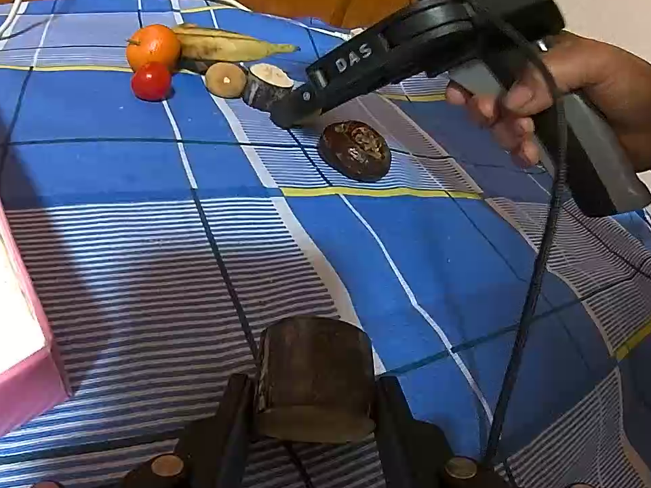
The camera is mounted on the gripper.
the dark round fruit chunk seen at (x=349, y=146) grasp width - 1.8 inches
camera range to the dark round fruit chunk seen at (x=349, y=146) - 9.2 inches
